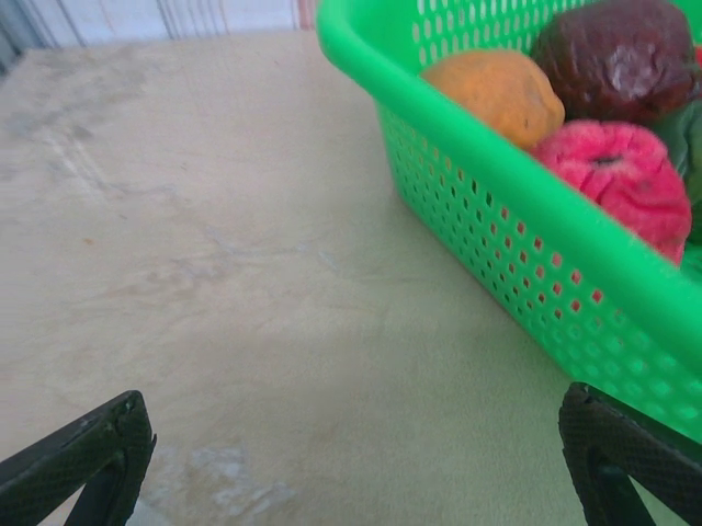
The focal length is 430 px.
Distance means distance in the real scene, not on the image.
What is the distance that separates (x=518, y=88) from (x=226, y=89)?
0.713 ft

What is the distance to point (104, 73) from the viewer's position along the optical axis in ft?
1.124

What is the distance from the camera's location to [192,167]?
26.4 centimetres

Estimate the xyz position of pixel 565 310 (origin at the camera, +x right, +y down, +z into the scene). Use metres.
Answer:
(0.073, 0.017, 0.143)

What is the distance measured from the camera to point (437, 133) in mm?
121

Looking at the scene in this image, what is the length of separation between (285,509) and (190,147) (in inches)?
8.69

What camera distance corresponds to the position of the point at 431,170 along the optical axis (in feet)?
0.579

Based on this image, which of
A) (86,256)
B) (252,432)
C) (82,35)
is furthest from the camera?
(82,35)

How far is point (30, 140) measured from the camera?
291 millimetres

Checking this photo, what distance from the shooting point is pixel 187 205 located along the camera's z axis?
243mm

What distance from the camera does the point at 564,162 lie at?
0.147 meters

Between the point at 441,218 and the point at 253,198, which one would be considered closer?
the point at 441,218

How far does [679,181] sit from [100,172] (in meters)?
0.294

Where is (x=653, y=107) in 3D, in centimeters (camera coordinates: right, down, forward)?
(14.6, -7.3, 20.2)

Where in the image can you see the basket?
(517, 230)

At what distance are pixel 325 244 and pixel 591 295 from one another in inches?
5.00

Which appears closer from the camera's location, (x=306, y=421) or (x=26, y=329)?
(x=306, y=421)

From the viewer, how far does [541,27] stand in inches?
9.45
